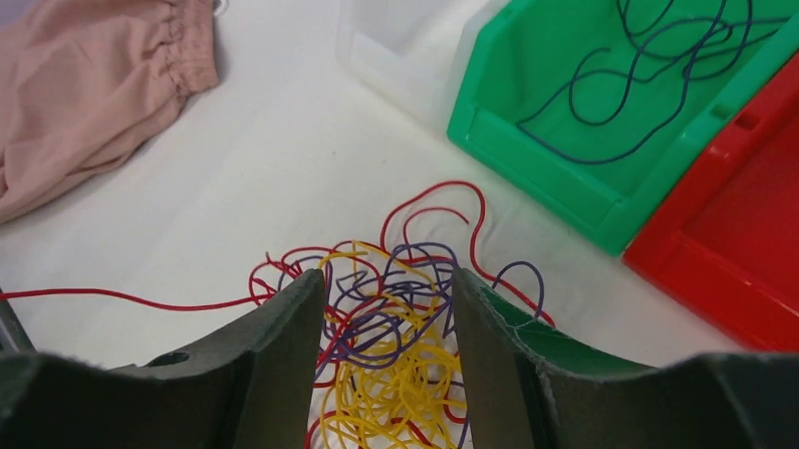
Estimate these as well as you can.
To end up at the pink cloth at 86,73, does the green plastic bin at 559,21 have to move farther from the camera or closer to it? farther
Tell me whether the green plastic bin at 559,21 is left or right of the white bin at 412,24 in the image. right
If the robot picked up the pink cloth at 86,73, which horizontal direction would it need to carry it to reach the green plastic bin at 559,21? right
